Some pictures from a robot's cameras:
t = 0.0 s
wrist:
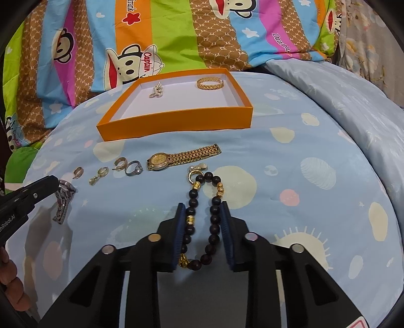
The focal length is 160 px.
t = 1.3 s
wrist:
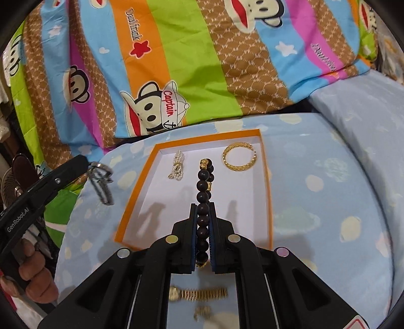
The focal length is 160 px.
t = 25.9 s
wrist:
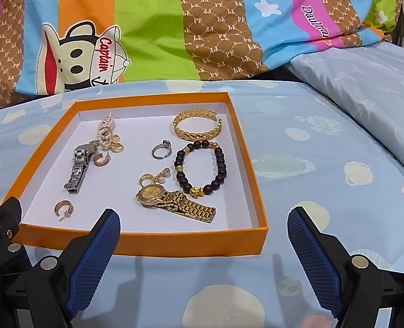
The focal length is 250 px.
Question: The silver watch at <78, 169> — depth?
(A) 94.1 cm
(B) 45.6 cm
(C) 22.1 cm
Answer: C

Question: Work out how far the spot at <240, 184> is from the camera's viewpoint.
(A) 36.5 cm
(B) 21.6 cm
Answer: B

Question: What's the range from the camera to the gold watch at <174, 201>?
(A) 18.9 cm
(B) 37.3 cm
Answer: A

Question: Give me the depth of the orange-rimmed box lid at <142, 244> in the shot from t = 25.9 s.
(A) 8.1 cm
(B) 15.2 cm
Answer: B

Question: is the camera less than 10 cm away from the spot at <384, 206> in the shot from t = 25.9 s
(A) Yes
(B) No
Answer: B

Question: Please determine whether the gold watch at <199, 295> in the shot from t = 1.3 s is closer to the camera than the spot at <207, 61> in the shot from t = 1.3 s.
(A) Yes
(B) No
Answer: A

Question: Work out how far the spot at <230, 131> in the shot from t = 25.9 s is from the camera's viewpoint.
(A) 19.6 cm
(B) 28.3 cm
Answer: B

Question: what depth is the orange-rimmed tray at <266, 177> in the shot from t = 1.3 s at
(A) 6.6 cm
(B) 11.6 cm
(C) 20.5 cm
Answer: C

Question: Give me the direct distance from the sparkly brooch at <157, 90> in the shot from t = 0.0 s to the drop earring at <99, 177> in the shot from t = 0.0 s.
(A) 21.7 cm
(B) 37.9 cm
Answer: A

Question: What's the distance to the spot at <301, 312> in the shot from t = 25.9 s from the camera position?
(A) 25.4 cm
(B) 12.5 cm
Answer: B

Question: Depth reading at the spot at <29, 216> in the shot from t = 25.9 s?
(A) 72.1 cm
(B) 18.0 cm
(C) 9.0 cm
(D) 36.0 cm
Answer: B

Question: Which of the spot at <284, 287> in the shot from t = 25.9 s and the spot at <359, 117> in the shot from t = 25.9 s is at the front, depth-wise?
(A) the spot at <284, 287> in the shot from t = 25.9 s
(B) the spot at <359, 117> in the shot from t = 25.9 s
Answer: A

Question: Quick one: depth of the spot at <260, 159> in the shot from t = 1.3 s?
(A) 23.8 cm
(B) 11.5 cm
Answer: A

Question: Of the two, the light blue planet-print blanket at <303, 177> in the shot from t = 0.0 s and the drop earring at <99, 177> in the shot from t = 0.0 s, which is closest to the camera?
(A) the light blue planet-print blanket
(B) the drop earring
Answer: A

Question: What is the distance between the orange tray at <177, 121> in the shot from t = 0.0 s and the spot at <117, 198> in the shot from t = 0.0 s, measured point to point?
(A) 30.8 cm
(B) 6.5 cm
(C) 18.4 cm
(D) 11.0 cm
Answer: D

